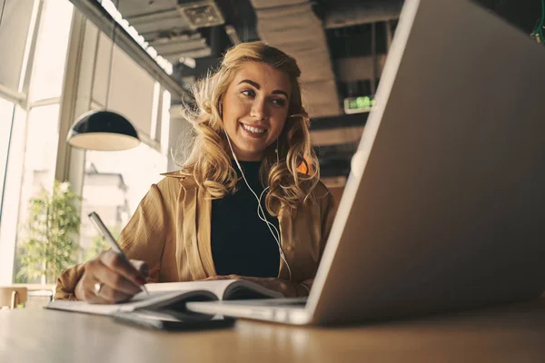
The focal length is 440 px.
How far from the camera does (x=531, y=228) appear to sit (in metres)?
0.62

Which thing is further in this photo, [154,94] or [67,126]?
[154,94]

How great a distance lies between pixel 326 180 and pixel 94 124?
8069 mm

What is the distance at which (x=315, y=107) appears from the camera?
7.86 m

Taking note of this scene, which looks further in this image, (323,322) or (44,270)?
(44,270)

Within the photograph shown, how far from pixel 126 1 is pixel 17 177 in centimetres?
267

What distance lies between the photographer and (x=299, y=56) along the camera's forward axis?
6.02 meters

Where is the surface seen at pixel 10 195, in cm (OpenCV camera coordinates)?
(-342, 18, 573)

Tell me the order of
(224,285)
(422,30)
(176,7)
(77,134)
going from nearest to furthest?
(422,30) < (224,285) < (77,134) < (176,7)

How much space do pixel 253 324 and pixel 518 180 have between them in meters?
0.38

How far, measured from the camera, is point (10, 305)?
3.67 metres

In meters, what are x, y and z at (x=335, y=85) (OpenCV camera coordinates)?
(1.02, -1.54, 7.07)

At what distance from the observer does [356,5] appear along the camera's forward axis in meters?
5.29

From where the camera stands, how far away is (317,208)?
5.39 ft

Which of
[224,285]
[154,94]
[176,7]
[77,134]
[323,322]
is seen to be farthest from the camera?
[154,94]

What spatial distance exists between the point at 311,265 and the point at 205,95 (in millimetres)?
825

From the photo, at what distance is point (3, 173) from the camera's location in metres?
5.50

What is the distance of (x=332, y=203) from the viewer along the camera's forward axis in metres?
1.72

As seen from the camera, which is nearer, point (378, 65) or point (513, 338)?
point (513, 338)

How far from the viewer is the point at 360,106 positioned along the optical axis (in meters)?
6.69

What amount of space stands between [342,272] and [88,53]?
23.1ft

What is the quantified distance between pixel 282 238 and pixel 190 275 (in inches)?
13.2

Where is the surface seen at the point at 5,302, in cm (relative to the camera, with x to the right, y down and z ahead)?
(-222, 101, 367)
